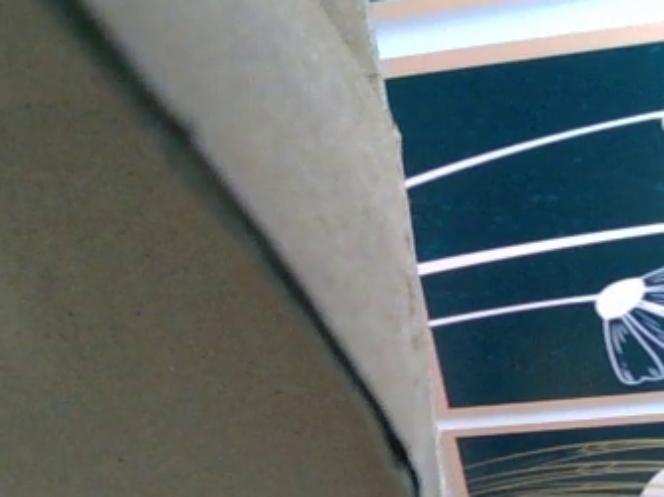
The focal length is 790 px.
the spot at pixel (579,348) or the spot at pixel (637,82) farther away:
the spot at pixel (579,348)
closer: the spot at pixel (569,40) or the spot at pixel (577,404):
the spot at pixel (569,40)
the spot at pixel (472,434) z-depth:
25.6 inches
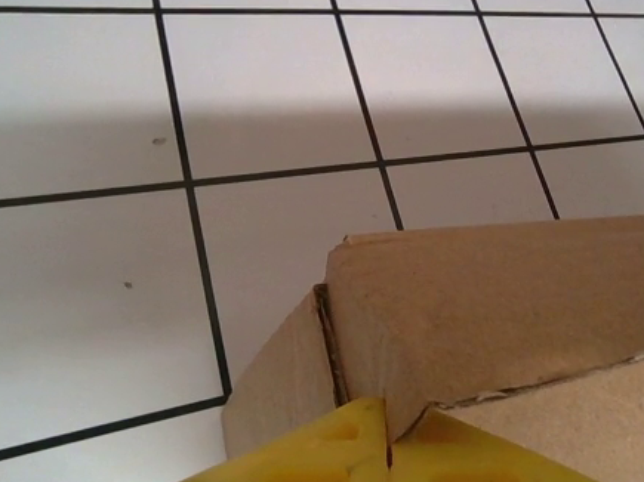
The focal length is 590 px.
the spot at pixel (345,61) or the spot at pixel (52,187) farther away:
the spot at pixel (345,61)
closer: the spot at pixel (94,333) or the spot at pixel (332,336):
the spot at pixel (332,336)
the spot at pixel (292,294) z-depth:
10.8 inches
